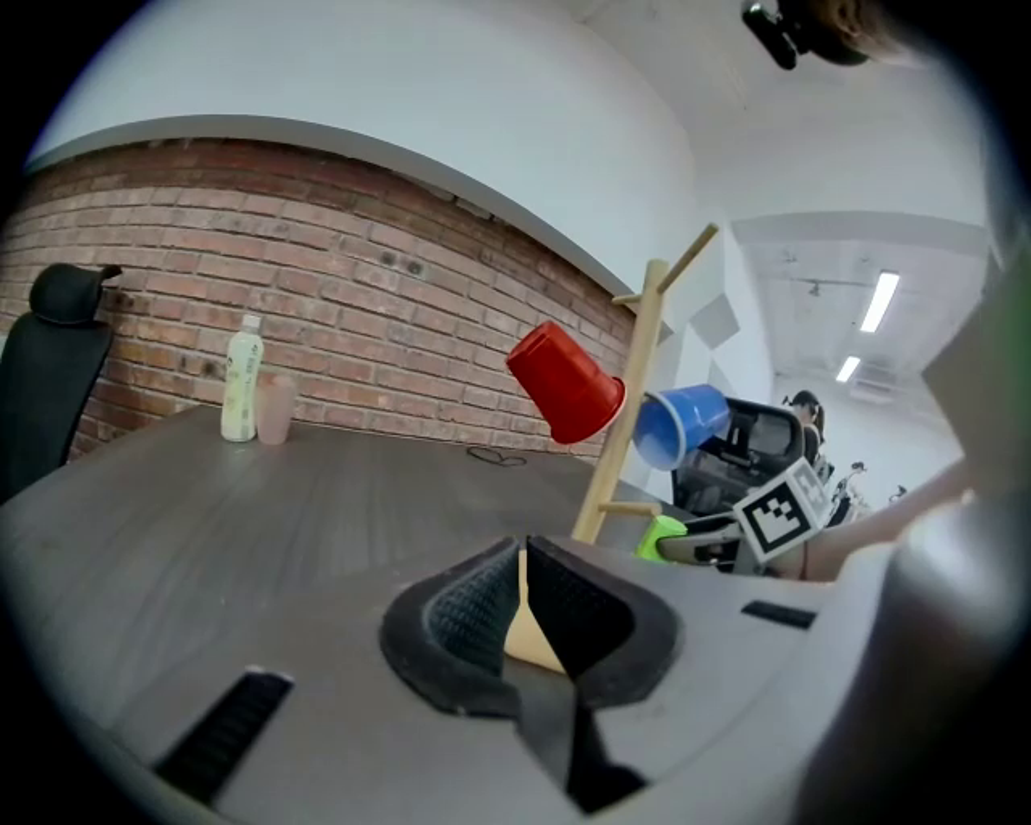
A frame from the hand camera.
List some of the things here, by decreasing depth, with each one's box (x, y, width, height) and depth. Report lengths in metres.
wooden cup rack: [504, 224, 214, 448], 0.182 m
blue plastic cup: [633, 385, 97, 86], 0.168 m
red plastic cup: [506, 321, 121, 124], 0.162 m

